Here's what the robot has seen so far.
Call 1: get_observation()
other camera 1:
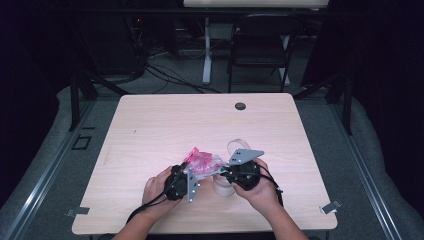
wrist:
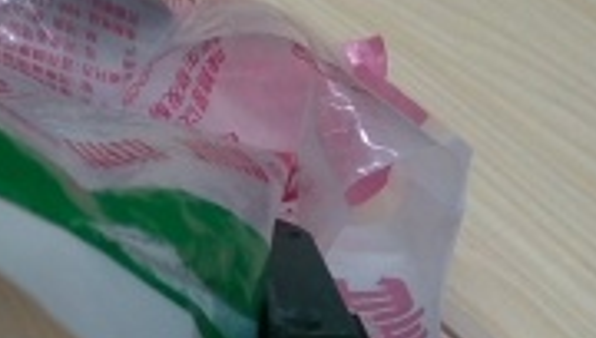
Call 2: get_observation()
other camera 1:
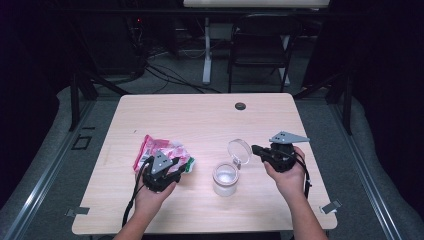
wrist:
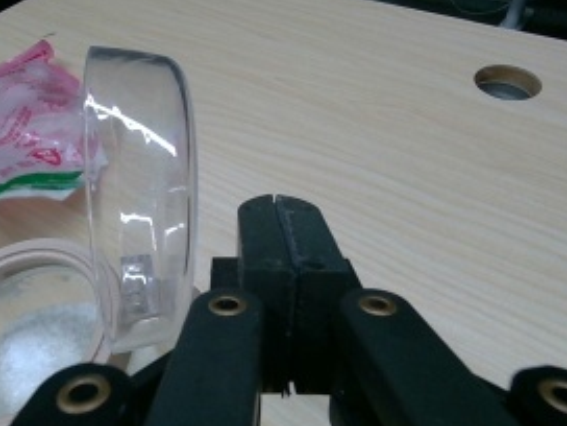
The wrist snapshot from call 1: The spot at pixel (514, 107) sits 32.1 centimetres from the camera.
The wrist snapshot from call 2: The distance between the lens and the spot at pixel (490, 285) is 26.5 centimetres.
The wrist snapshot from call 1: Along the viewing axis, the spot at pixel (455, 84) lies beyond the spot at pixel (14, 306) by 10.0 centimetres.
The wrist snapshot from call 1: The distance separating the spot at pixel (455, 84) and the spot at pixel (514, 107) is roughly 2.6 centimetres.
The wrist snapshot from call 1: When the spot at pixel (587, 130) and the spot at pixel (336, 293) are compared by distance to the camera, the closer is the spot at pixel (336, 293).
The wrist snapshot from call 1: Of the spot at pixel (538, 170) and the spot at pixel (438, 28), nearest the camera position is the spot at pixel (538, 170).
